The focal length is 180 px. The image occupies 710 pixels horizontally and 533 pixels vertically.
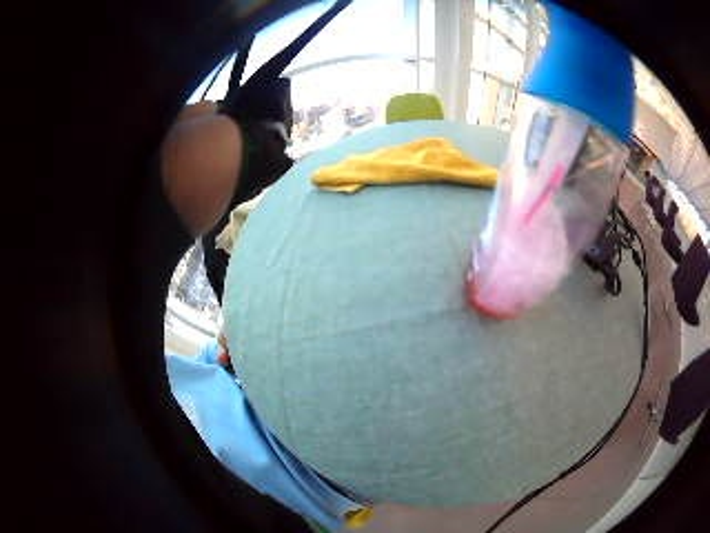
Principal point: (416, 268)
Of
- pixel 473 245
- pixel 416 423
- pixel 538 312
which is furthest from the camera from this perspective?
pixel 473 245

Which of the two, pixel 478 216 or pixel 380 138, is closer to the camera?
pixel 478 216

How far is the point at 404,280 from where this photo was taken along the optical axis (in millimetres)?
168

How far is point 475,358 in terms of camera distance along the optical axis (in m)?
0.129

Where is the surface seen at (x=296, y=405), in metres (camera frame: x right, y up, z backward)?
(-0.110, -0.125, -0.109)

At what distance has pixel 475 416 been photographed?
104 mm

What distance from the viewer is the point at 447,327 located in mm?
144

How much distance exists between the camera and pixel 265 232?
0.229 m

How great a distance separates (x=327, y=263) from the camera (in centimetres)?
18.5

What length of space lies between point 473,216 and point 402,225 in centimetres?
8.5

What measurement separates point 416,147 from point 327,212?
7.50 inches

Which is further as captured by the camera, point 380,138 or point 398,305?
point 380,138

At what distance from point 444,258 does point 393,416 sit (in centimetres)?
14.8

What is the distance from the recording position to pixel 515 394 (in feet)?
0.353

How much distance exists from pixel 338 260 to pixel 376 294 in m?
0.061

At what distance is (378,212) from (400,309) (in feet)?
0.427

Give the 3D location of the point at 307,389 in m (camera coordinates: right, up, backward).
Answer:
(-0.097, -0.108, -0.118)

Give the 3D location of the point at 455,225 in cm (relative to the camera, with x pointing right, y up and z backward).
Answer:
(4.4, 4.9, -19.8)

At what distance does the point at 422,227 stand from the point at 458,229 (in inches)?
1.55

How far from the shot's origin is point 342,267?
0.592 ft

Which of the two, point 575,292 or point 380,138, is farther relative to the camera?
point 380,138

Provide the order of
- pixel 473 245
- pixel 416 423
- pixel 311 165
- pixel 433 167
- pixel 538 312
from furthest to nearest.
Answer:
pixel 311 165 > pixel 433 167 > pixel 473 245 > pixel 538 312 > pixel 416 423

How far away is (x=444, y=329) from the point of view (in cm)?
14.3
